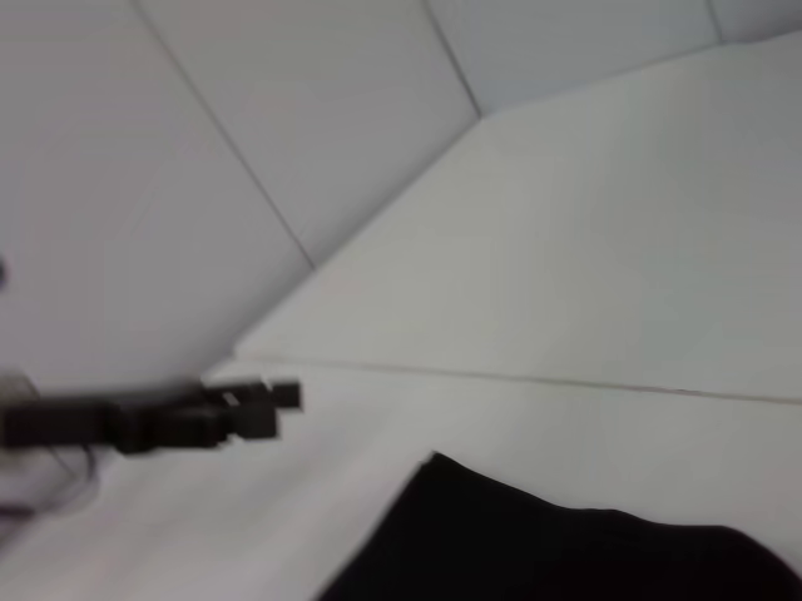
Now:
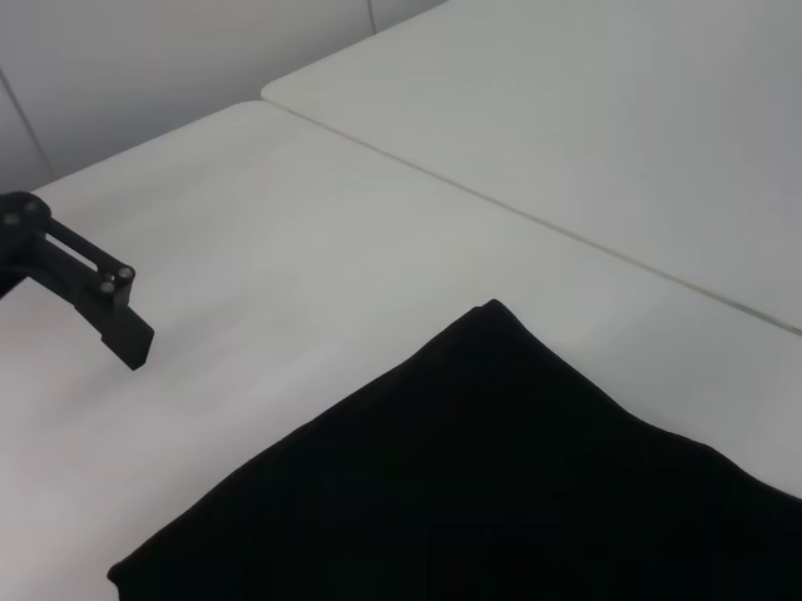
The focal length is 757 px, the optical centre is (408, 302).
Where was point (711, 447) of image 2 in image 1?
[613, 509]
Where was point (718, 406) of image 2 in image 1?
[616, 474]
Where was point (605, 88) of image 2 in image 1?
[494, 249]
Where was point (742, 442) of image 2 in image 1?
[638, 496]
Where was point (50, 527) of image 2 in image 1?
out of view
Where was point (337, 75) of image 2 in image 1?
[287, 312]
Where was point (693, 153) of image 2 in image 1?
[567, 278]
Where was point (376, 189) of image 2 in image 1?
[331, 394]
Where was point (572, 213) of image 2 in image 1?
[484, 359]
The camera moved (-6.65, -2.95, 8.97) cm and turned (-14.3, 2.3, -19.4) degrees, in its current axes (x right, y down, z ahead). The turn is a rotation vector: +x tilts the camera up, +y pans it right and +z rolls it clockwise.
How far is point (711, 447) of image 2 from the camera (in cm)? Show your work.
Same point in image 1: (613, 509)
Lens distortion: small
With the camera's turn undone = (613, 509) rotated by (14.3, -2.3, 19.4) degrees = (528, 365)
Shift in x = 528 - 711 = -183 px
Pixels from centre = 528 - 408 = 120 px
Depth = (focal length * move right - pixels from centre * move ahead) / shift = (757 * (-6.65) - 120 * 8.97) / (-183) = (-5034.05 - 1076.4) / (-183) = -6110.45 / (-183) = 33.4 cm
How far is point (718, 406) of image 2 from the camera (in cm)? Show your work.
Same point in image 1: (616, 474)
Lens distortion: small
With the camera's turn undone = (616, 474) rotated by (14.3, -2.3, 19.4) degrees = (543, 336)
Shift in x = 543 - 718 = -175 px
Pixels from centre = 543 - 408 = 135 px
Depth = (focal length * move right - pixels from centre * move ahead) / shift = (757 * (-6.65) - 135 * 8.97) / (-175) = (-5034.05 - 1210.95) / (-175) = -6245 / (-175) = 35.7 cm
